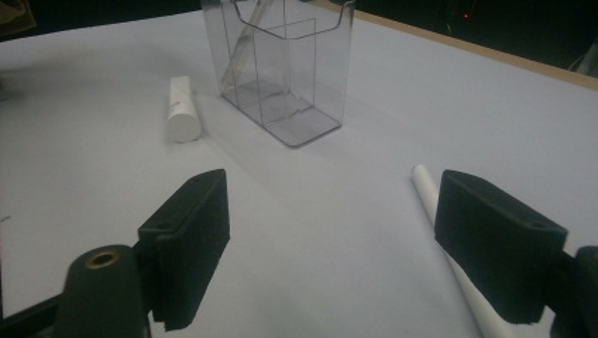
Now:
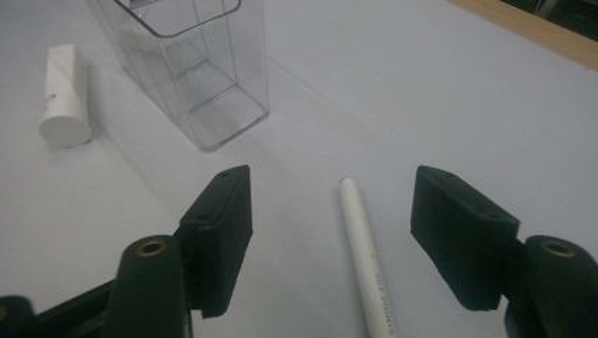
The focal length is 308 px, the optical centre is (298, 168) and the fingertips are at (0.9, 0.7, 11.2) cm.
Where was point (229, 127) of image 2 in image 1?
[310, 133]
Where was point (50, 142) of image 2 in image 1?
[167, 139]
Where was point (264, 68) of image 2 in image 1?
[343, 89]
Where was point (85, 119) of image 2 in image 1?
[198, 120]
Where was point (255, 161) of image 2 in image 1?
[333, 156]
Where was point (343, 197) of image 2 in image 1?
[417, 180]
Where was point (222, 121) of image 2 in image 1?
[304, 129]
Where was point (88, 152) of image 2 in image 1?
[196, 147]
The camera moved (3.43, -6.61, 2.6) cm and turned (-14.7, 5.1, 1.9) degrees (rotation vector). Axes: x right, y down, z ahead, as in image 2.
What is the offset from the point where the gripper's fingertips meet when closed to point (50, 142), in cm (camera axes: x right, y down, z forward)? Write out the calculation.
In image 1: (167, 139)
Lens distortion: small
Corrected for the turn = (167, 139) rotated by (14.7, -5.1, -1.9) degrees = (122, 58)
Disparity in y = 58 - 142 = -84 px
Pixels from centre = 58 - 168 = -110 px
Depth = (focal length * move down - pixels from centre * move ahead) / disparity = (308 * (-6.61) - (-110) * 2.6) / (-84) = (-2035.88 - (-286)) / (-84) = -1749.88 / (-84) = 20.8 cm
Right of the camera ≈ -17.0 cm
Down from the camera ≈ -1.8 cm
Offset = (right, down, depth) - fingertips = (-17.0, -1.8, 20.8) - (0.9, 0.7, 11.2) = (-17.9, -2.5, 9.6) cm
If I closed now, would that point be between the fingertips? no
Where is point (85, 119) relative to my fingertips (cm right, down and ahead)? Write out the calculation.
In image 1: (198, 120)
Lens distortion: small
Corrected for the turn = (198, 120) rotated by (14.7, -5.1, -1.9) degrees = (154, 35)
Disparity in y = 35 - 119 = -84 px
Pixels from centre = 35 - 168 = -133 px
Depth = (focal length * move down - pixels from centre * move ahead) / disparity = (308 * (-6.61) - (-133) * 2.6) / (-84) = (-2035.88 - (-345.8)) / (-84) = -1690.08 / (-84) = 20.1 cm
Right of the camera ≈ -14.1 cm
Down from the camera ≈ -3.3 cm
Offset = (right, down, depth) - fingertips = (-14.1, -3.3, 20.1) - (0.9, 0.7, 11.2) = (-15.0, -4.0, 8.9) cm
If I closed now, would that point be between the fingertips? no
